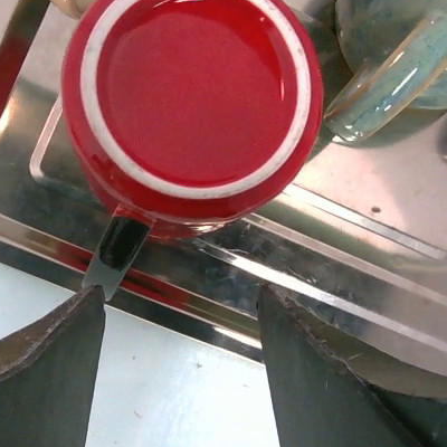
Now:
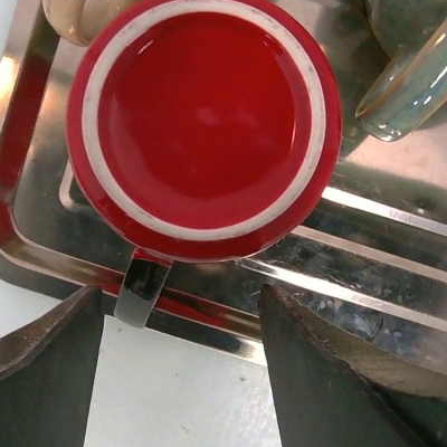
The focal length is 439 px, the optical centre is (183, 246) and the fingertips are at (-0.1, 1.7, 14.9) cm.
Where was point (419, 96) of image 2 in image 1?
[384, 99]
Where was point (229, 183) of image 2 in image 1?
[218, 148]
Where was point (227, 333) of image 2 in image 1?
[191, 318]
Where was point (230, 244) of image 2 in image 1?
[215, 204]
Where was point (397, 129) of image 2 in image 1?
[361, 130]
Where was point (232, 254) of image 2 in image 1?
[215, 216]
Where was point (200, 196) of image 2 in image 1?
[189, 156]
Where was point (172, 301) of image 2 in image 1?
[136, 281]
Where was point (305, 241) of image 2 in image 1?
[268, 234]
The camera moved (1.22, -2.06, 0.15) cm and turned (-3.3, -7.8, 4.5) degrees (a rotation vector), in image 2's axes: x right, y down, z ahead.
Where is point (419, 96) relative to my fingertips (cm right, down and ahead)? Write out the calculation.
Match in image 1: (384, 99)
Lens distortion: small
Without the rotation = (384, 99) rotated by (3.3, 7.8, -4.5) degrees = (453, 38)
Parallax in y = 38 - 96 = -58 px
Pixels from centre = 38 - 246 = -208 px
Depth = (focal length × move down - pixels from centre × move ahead) / parallax = (439 × (-2.06) - (-208) × 0.15) / (-58) = (-904.34 - (-31.2)) / (-58) = -873.14 / (-58) = 15.1 cm
Right of the camera = (x - centre x) × depth / focal length = (419 - 183) × 15.1 / 439 = 8.1 cm
Down from the camera = (y - centre y) × depth / focal length = (96 - 246) × 15.1 / 439 = -5.2 cm
Offset = (right, down, depth) - fingertips = (8.1, -5.2, 15.1) - (-0.1, 1.7, 14.9) = (8.2, -6.9, 0.2) cm
Between the fingers? no
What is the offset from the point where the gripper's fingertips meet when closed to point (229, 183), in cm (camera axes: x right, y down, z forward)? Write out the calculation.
Match in image 1: (218, 148)
Lens distortion: small
Without the rotation = (218, 148) rotated by (3.3, 7.8, -4.5) degrees = (271, 114)
Parallax in y = 114 - 183 = -69 px
Pixels from centre = 114 - 246 = -132 px
Depth = (focal length × move down - pixels from centre × move ahead) / parallax = (439 × (-2.06) - (-132) × 0.15) / (-69) = (-904.34 - (-19.8)) / (-69) = -884.54 / (-69) = 12.8 cm
Right of the camera = (x - centre x) × depth / focal length = (229 - 183) × 12.8 / 439 = 1.3 cm
Down from the camera = (y - centre y) × depth / focal length = (183 - 246) × 12.8 / 439 = -1.8 cm
Offset = (right, down, depth) - fingertips = (1.3, -1.8, 12.8) - (-0.1, 1.7, 14.9) = (1.4, -3.5, -2.1) cm
Between the fingers? no
